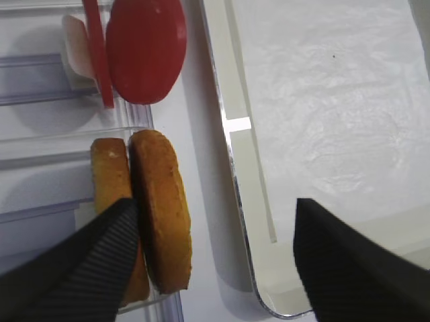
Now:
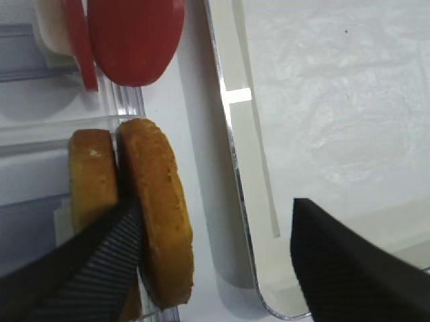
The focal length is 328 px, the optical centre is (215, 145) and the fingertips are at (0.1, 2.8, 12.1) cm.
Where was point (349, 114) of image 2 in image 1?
[339, 130]
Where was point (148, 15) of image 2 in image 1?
[157, 44]
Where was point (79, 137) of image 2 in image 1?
[99, 141]
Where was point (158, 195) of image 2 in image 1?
[162, 187]
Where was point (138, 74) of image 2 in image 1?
[148, 93]
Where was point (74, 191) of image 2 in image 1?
[96, 184]
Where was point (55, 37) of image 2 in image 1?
[79, 63]
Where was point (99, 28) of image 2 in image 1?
[116, 55]
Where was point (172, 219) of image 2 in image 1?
[173, 207]
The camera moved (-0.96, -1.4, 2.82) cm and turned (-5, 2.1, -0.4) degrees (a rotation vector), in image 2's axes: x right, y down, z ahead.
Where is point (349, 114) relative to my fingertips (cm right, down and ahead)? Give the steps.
In image 1: (339, 130)
Lens distortion: small
With the camera's turn undone = (339, 130) rotated by (5, -2.1, 0.4) degrees = (327, 102)
Disparity in x = 327 − 349 = -22 px
Pixels from centre = 327 − 215 = 112 px
Depth = (focal length × move right − pixels from centre × move ahead) ÷ disparity = (328 × (-0.96) − 112 × 2.82) ÷ (-22) = (-314.88 − 315.84) ÷ (-22) = -630.72 ÷ (-22) = 28.7 cm
Right of the camera = (x − centre x) × depth ÷ focal length = (349 − 215) × 28.7 ÷ 328 = 11.7 cm
Down from the camera = (y − centre y) × depth ÷ focal length = (114 − 145) × 28.7 ÷ 328 = -2.7 cm
Offset = (right, down, depth) − fingertips = (11.7, -2.7, 28.7) − (0.1, 2.8, 12.1) = (11.6, -5.5, 16.6) cm
Between the fingers? no
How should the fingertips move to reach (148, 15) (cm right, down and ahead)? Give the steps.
In image 1: (157, 44)
Lens distortion: small
With the camera's turn undone = (157, 44) rotated by (5, -2.1, 0.4) degrees = (143, 10)
Disparity in x = 143 − 148 = -5 px, too small to triangulate
Estimated depth ≈ 17.0 cm
Right of the camera = (x − centre x) × depth ÷ focal length = (148 − 215) × 17.0 ÷ 328 = -3.5 cm
Down from the camera = (y − centre y) × depth ÷ focal length = (15 − 145) × 17.0 ÷ 328 = -6.7 cm
Offset = (right, down, depth) − fingertips = (-3.5, -6.7, 17.0) − (0.1, 2.8, 12.1) = (-3.6, -9.5, 4.9) cm
Between the fingers? no
